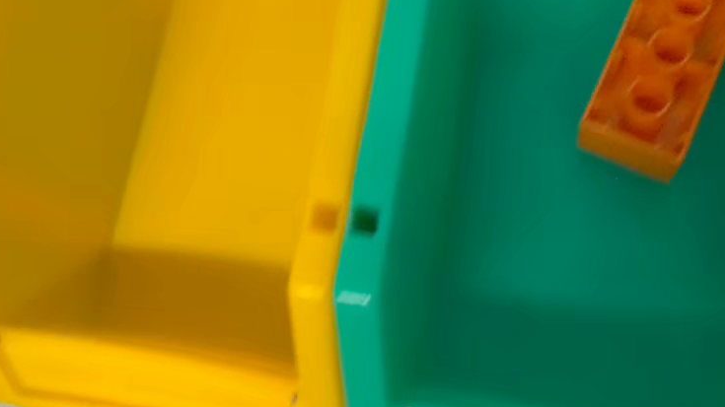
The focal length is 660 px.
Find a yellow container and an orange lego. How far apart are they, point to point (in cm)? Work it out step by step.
Yellow container: pixel (123, 161), depth ≈ 24.3 cm
Orange lego: pixel (642, 115), depth ≈ 19.6 cm
Offset in the image plane ≈ 17.6 cm
Depth offset = 24.3 − 19.6 = 4.7 cm
Total distance = √(offset in the image plane² + depth offset²) = √(17.6² + 4.7²) = 18.2 cm
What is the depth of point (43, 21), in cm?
20.6
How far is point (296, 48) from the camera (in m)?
0.249
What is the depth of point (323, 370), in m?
0.162
